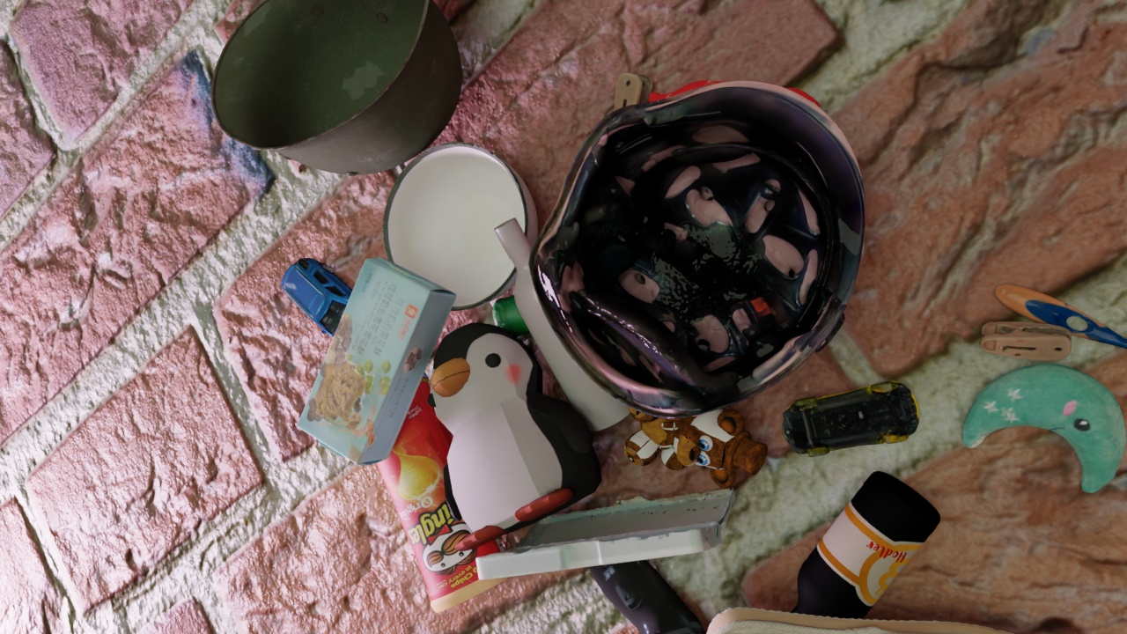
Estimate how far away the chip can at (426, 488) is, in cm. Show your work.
Opposite edges: (419, 383), (497, 585)
Actual span parallel to the image plane ≈ 20.9 cm
Span in the image = sqrt((497 - 419)^2 + (585 - 383)^2) = 217 px
Focal length ≈ 810 px
Depth = focal length * actual span / span in the image = 810 * 20.9 / 217 = 78.0 cm
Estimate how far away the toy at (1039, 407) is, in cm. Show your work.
Opposite edges: (975, 397), (1124, 454)
Actual span parallel to the image plane ≈ 11.7 cm
Span in the image = sqrt((1124 - 975)^2 + (454 - 397)^2) = 160 px
Depth = focal length * actual span / span in the image = 810 * 11.7 / 160 = 59.2 cm
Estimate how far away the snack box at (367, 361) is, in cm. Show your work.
Opposite edges: (412, 272), (337, 455)
Actual span parallel to the image plane ≈ 17.8 cm
Span in the image = sqrt((412 - 337)^2 + (455 - 272)^2) = 198 px
Depth = focal length * actual span / span in the image = 810 * 17.8 / 198 = 72.8 cm
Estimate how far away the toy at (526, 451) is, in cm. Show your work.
Opposite edges: (478, 323), (519, 529)
Actual span parallel to the image plane ≈ 18.8 cm
Span in the image = sqrt((519 - 478)^2 + (529 - 323)^2) = 210 px
Depth = focal length * actual span / span in the image = 810 * 18.8 / 210 = 72.5 cm
